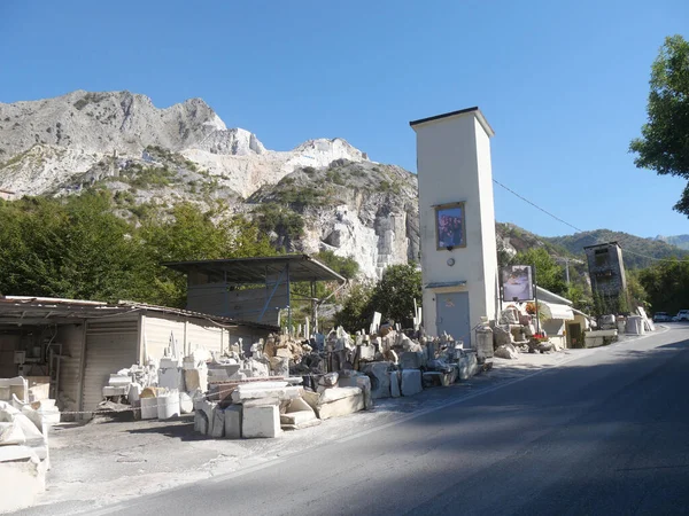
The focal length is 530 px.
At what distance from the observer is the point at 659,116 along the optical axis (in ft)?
54.1

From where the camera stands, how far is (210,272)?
25.2 meters

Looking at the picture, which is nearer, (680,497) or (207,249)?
(680,497)

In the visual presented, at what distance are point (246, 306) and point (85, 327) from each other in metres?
9.53

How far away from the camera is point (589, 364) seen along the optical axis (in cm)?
1709

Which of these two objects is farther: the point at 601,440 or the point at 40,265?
the point at 40,265

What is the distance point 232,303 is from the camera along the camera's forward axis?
24.5 metres

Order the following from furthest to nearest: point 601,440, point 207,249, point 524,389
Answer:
point 207,249
point 524,389
point 601,440

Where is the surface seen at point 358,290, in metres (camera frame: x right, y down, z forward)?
(1.29, 2.95, 47.38)

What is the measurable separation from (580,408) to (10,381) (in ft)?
38.5

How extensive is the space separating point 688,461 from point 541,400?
15.7 feet

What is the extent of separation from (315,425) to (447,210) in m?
18.5

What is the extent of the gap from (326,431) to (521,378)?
7665 millimetres

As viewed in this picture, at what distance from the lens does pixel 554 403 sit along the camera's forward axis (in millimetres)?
10055

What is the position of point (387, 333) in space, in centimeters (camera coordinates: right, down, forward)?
(163, 285, 1991)

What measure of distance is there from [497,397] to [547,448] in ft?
16.1

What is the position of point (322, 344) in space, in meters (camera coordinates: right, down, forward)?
(-0.82, 3.18, 19.30)

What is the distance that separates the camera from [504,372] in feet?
53.8

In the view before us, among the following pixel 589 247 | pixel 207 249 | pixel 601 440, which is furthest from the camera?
pixel 589 247

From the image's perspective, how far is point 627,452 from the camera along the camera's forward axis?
246 inches

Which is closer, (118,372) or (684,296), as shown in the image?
(118,372)

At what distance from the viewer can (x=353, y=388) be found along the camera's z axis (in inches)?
430

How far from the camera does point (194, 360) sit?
13.5 metres
